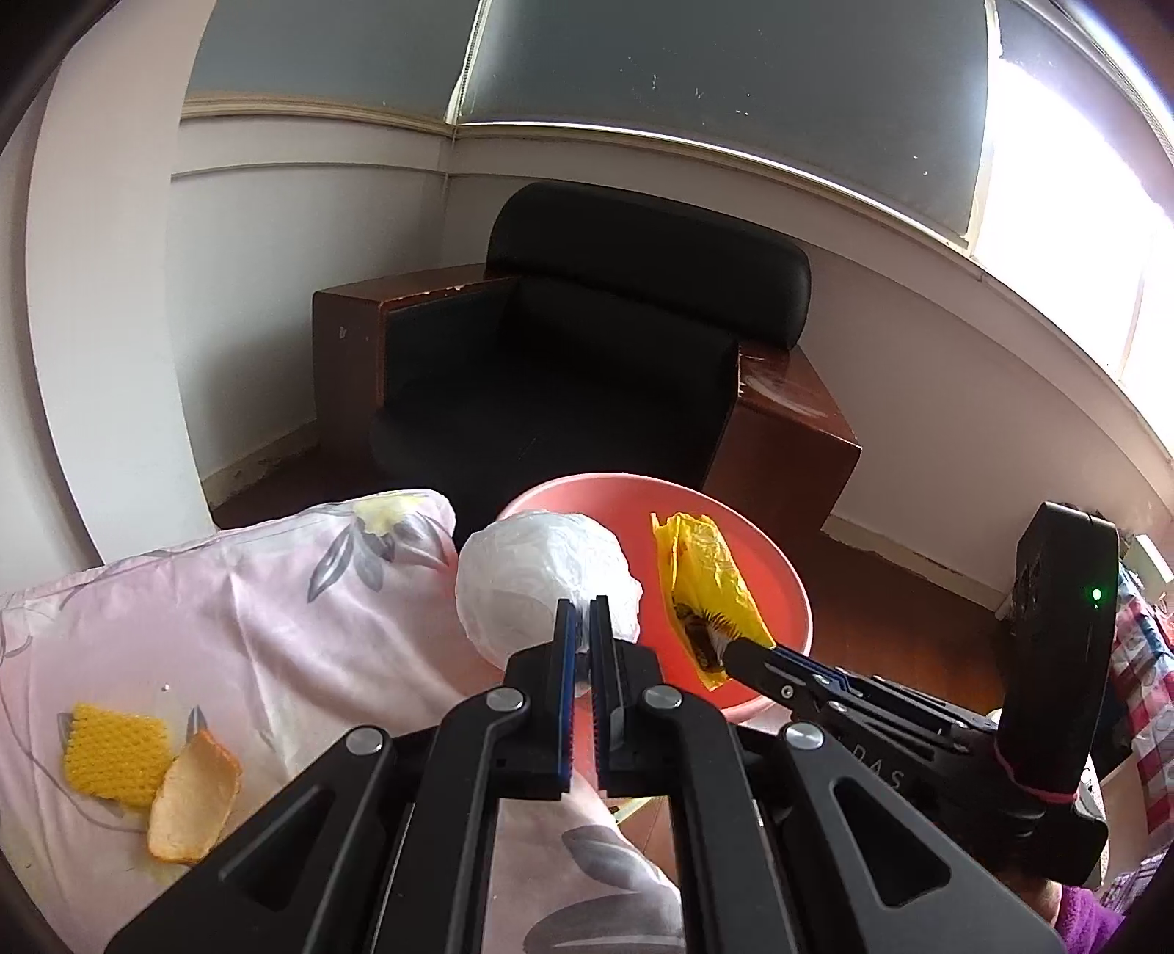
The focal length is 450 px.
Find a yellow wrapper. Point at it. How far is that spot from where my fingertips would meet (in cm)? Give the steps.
Where the fingertips would meet: pixel (582, 615), depth ≈ 13.1 cm
Yellow wrapper: pixel (706, 597), depth ≈ 20.2 cm
Ahead = object depth − fingertip depth = 20.2 − 13.1 = 7.1 cm
Right of the fingertips ≈ 5.8 cm
Down from the fingertips ≈ 1.2 cm
Distance = √(ahead² + right² + down²) = √(7.1² + 5.8² + 1.2²) = 9.2 cm
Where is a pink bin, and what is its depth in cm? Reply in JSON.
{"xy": [621, 501], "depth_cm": 37.6}
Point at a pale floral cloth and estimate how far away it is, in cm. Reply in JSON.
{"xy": [283, 634], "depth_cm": 21.7}
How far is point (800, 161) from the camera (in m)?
0.821
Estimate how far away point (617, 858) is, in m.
0.157
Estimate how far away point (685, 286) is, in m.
0.936
